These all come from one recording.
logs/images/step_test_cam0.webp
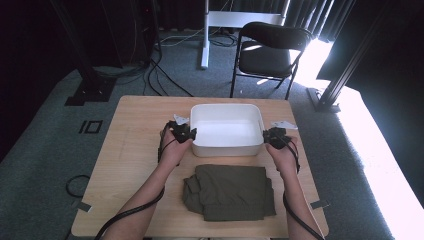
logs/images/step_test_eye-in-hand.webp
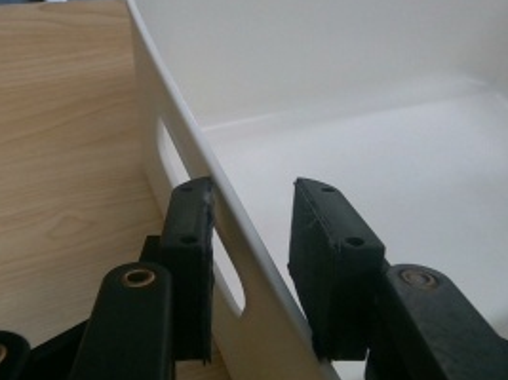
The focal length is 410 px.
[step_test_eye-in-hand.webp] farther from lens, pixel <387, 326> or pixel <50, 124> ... pixel <50, 124>
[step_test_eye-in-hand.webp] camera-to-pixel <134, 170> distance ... 211 mm
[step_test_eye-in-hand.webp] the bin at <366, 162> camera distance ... 247 mm
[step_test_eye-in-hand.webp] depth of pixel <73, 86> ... 240 mm
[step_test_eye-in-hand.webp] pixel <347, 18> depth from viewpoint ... 235 mm
